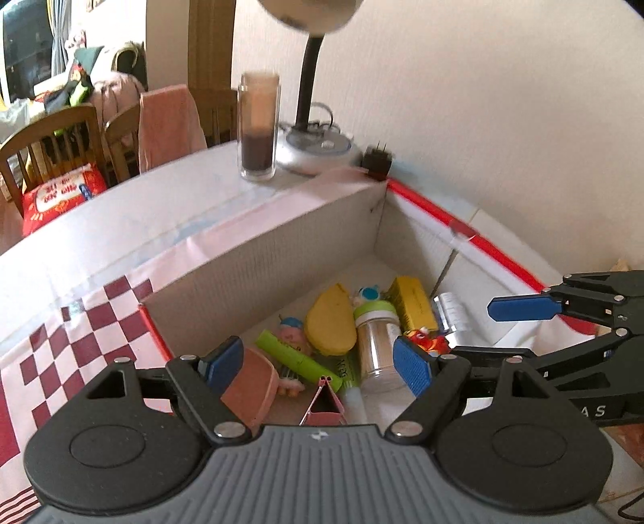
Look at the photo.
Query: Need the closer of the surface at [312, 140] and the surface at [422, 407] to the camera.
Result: The surface at [422, 407]
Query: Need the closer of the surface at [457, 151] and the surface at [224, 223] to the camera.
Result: The surface at [224, 223]
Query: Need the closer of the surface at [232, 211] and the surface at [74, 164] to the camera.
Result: The surface at [232, 211]
